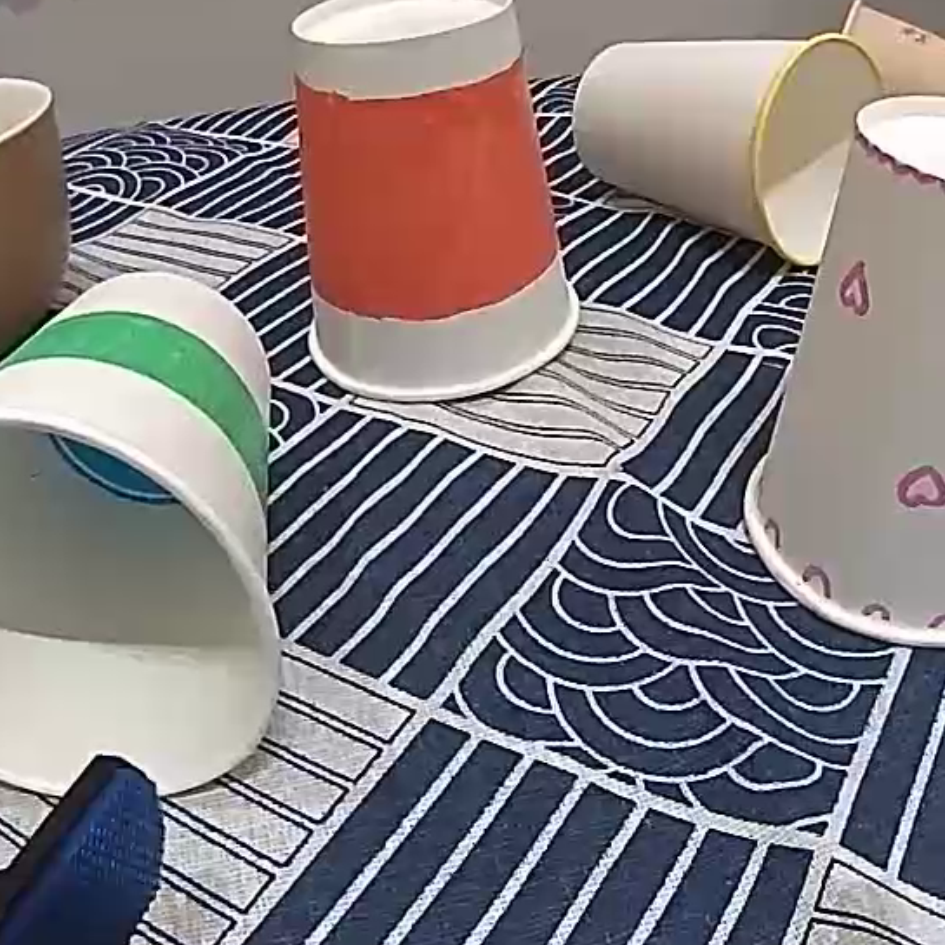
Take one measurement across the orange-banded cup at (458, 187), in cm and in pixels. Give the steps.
Real size ≈ 5.9 cm
Edge pixels: (304, 198), (546, 182)
Size in the image = √((546 − 304)² + (198 − 182)²) = 243 px
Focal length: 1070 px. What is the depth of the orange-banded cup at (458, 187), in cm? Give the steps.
Depth = focal length × real size ÷ size in the image = 1070 × 5.9 ÷ 243 = 26.0 cm
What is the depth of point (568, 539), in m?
0.228
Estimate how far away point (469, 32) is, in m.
0.224
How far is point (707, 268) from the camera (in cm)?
33.3
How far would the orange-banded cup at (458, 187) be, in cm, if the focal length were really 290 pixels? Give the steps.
Depth = focal length × real size ÷ size in the image = 290 × 5.9 ÷ 243 = 7.0 cm
